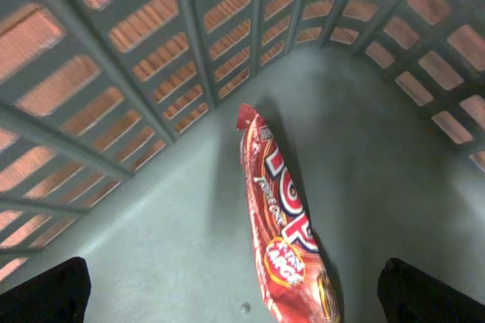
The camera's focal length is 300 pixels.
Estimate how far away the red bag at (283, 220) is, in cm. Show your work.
Actual size ≈ 3.5 cm
Opposite edges: (252, 232), (304, 214)
Size in pixels = sqrt((304 - 252)^2 + (232 - 214)^2) = 55 px
Distance from the camera = focal length * actual size / size in pixels = 300 * 3.5 / 55 = 19.1 cm
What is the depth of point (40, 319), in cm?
7.4
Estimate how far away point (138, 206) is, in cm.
20.8
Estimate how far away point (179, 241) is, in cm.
20.6
